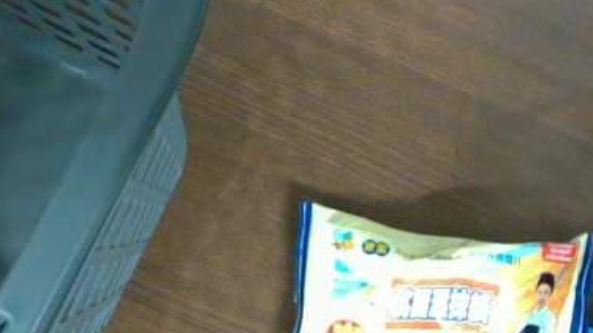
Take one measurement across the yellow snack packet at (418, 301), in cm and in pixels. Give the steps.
Actual size ≈ 22.2 cm
Opposite edges: (296, 289), (585, 318)
Size in the image = √((585 − 296)² + (318 − 289)²) = 290 px
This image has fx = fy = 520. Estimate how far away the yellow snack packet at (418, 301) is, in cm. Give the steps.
Distance = focal length × actual size ÷ size in the image = 520 × 22.2 ÷ 290 = 39.8 cm
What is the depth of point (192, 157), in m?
0.426
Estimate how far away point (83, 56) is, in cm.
39.3
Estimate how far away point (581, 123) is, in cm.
42.6
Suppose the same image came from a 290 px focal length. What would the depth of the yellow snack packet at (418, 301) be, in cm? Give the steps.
Distance = focal length × actual size ÷ size in the image = 290 × 22.2 ÷ 290 = 22.2 cm
